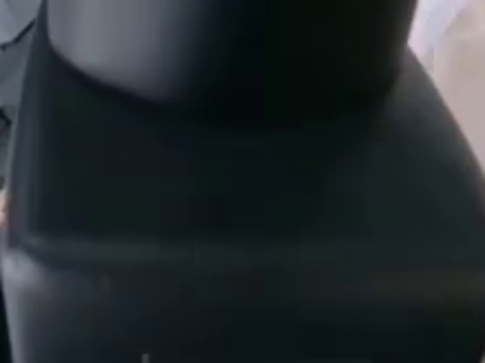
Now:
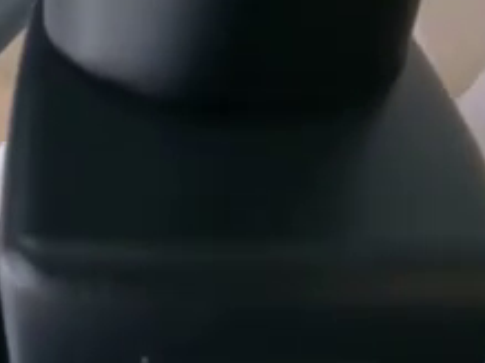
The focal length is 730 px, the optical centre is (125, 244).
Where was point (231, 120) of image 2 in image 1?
on the gripper
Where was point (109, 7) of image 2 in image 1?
on the gripper
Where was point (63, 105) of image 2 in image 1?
on the gripper
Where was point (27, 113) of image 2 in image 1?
on the gripper
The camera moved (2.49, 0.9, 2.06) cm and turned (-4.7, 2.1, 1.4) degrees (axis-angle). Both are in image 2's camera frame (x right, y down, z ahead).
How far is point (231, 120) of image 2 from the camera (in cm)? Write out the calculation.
Same point in image 1: it moves with the camera, so can't triangulate
Estimated depth ≈ 6.1 cm
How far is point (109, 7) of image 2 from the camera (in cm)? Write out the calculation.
Same point in image 1: it moves with the camera, so can't triangulate
Estimated depth ≈ 5.9 cm
